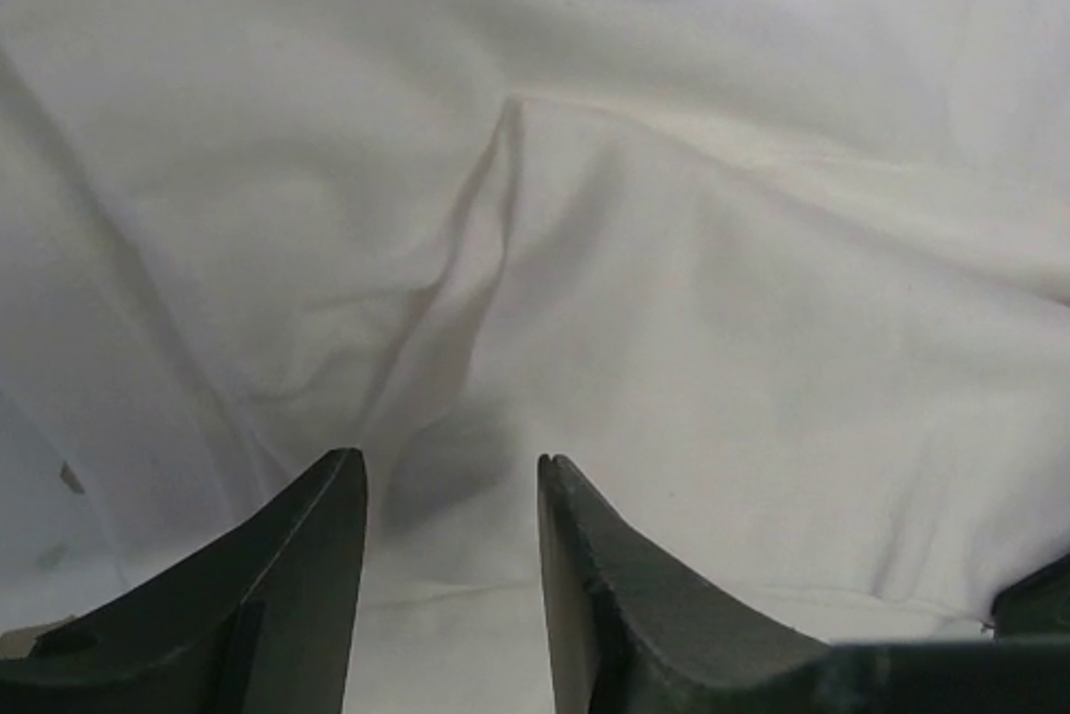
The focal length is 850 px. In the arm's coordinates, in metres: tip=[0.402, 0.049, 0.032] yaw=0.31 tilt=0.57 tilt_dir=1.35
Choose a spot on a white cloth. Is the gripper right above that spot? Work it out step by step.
White cloth: at (708, 149)
Spot straight below the gripper: (421, 420)
Gap right in the picture ≈ 0.059 m
Gap up in the picture ≈ 0.050 m
Picture right, in the arm's axes = (cos(yaw), sin(yaw)) = (cos(0.31), sin(0.31)) = (0.952, 0.305)
Picture up, in the arm's axes = (-sin(yaw), cos(yaw)) = (-0.305, 0.952)
Move = gap right × picture right + gap up × picture up = 0.059 × (0.952, 0.305) + 0.050 × (-0.305, 0.952) = (0.041, 0.066) m
New position = tip + move = (0.402, 0.049) + (0.041, 0.066) = (0.443, 0.115) m
Distance to move = √(0.041² + 0.066²) = 0.078 m
Lined up (within 0.02 m)? 0.078 ≥ 0.02, so no
